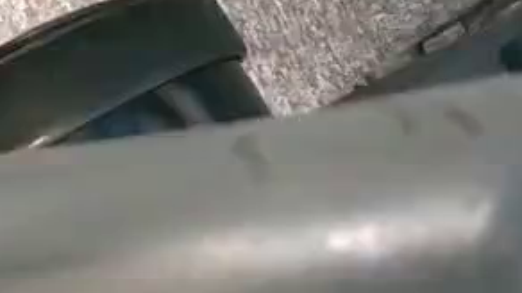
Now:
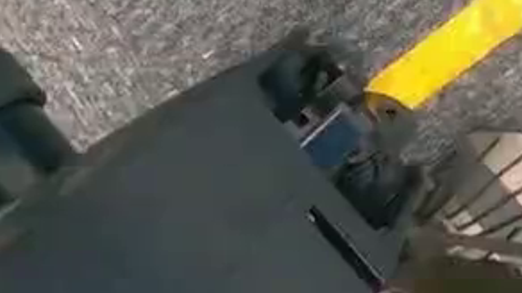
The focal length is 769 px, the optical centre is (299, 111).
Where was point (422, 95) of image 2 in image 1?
out of view
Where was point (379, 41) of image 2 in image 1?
out of view
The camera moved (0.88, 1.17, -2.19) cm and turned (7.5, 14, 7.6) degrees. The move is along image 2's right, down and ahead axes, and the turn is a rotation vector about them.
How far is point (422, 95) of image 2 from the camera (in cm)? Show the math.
Match in image 1: out of view, so can't triangulate
Depth by eye ≈ 31.2 cm
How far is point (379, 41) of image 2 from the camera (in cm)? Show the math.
Match in image 1: out of view, so can't triangulate
Depth by eye ≈ 31.0 cm
